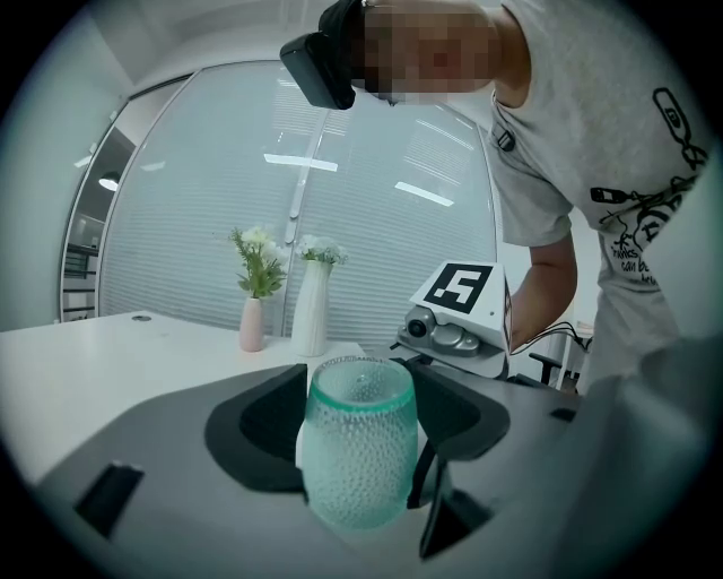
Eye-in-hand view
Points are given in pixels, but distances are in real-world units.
How far are the spot at pixel (329, 173) and the spot at pixel (379, 293) from each other? -> 512 mm
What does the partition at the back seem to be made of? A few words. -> Glass panels, with blinds
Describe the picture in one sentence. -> A gripper holds a textured, translucent green cup near a white table with two vases of flowers, while a person in a light T-shirt with a headset on their head leans in from the right beside a device bearing a black-and-white marker.
How far back from the lens is the spot at pixel (397, 207)? -> 664 mm
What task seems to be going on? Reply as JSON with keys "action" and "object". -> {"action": "gripping", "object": "translucent green cup"}
